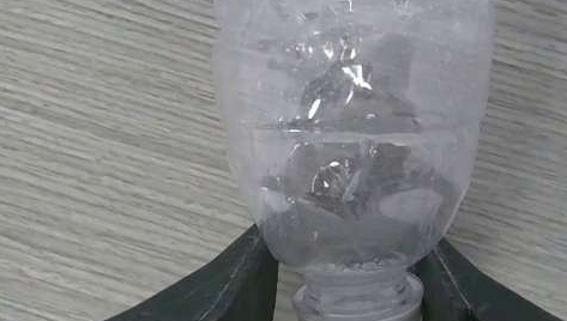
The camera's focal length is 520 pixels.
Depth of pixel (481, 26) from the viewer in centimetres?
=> ~12.2 cm
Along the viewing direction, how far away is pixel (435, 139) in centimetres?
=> ~11.4 cm
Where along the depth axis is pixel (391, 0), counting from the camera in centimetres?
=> ~11.3 cm
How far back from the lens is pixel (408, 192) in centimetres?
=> ~11.3 cm
